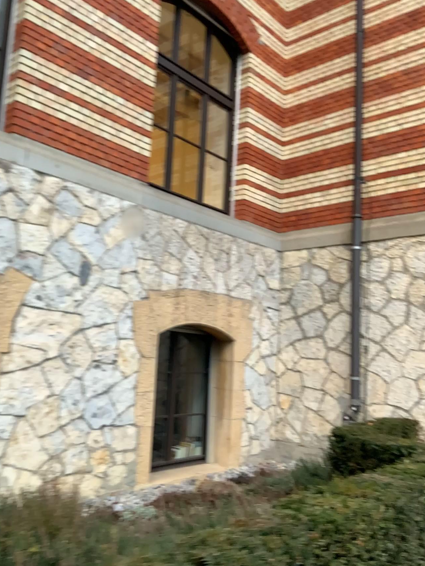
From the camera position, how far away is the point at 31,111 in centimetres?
470

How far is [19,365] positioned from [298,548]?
3.20m

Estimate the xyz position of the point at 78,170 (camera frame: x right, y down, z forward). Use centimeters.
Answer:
(-125, -105, 494)

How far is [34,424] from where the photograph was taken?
443cm

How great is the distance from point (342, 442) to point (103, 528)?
1918mm

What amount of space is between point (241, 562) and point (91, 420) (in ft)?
11.6

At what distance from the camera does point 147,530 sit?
10.2 ft

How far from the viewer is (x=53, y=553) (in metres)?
2.47

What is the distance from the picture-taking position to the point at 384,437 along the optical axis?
12.9 feet

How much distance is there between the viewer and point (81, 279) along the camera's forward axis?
192 inches

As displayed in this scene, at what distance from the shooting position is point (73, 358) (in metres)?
4.78

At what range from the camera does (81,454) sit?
4777 mm

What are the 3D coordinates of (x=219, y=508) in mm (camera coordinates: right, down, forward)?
(44, 1431, 3355)

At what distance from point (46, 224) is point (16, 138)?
0.77 meters

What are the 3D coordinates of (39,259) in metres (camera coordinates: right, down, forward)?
(-1.50, -0.20, 4.56)

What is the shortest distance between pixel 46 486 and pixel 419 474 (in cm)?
311

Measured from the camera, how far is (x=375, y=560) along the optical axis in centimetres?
217

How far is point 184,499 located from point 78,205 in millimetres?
2735
